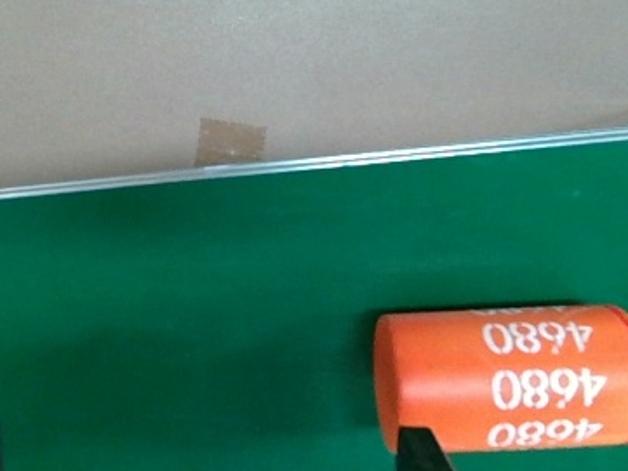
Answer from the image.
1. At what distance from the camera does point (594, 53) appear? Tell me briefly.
Around 30.2 cm.
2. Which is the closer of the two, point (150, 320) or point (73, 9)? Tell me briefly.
That would be point (150, 320).
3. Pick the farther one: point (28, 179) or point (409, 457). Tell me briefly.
Point (28, 179), it's more distant.
